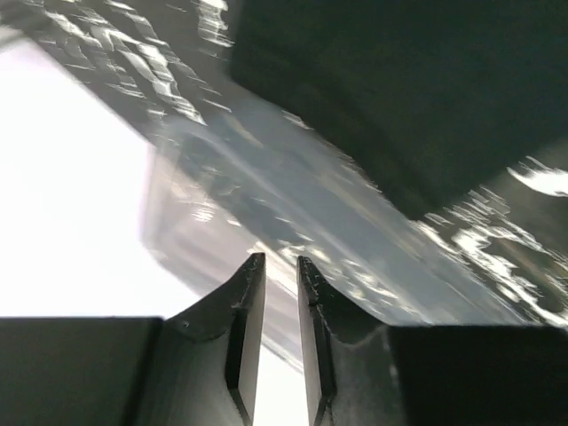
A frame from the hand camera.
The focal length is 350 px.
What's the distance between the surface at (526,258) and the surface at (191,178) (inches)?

14.5 inches

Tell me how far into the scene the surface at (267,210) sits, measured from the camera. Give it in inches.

16.1 inches

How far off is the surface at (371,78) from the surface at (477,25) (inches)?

2.6 inches

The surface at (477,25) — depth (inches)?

7.0 inches

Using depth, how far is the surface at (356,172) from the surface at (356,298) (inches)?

8.3 inches

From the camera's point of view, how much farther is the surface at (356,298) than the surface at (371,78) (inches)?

8.6 inches

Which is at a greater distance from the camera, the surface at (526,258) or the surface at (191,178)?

the surface at (191,178)

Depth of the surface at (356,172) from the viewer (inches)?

11.5 inches

